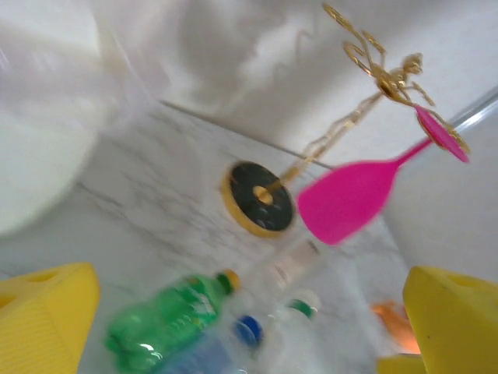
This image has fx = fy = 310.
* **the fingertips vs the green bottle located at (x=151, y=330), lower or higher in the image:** higher
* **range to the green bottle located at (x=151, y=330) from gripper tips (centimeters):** 23.0
